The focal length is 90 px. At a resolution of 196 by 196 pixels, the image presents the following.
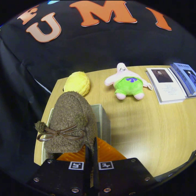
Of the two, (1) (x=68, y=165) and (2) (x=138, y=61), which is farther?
(2) (x=138, y=61)

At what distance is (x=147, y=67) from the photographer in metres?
0.543

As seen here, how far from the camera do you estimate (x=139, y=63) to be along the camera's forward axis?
23.12 inches

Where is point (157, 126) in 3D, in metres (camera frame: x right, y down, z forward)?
(0.265, 0.138, 0.305)

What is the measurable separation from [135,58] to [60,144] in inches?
27.60

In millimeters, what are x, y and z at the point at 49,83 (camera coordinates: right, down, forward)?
(-550, -196, 894)

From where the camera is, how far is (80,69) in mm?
719

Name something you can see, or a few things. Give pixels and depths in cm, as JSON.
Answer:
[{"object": "open grey storage box", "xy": [102, 119], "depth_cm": 23.0}, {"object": "wooden desk", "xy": [160, 130], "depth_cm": 29.1}, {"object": "leather bow", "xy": [58, 132], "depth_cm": 11.0}]

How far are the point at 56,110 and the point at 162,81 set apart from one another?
1.693 feet

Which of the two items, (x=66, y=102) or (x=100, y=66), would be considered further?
(x=100, y=66)

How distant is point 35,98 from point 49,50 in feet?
1.886

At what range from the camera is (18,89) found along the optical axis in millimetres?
615

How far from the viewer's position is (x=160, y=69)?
0.448m

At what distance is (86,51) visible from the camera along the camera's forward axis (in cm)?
56.8

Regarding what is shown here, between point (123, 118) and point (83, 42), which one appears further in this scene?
point (83, 42)

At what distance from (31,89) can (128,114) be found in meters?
0.919

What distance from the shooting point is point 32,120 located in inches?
29.04

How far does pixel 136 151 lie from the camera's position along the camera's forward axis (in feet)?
0.882
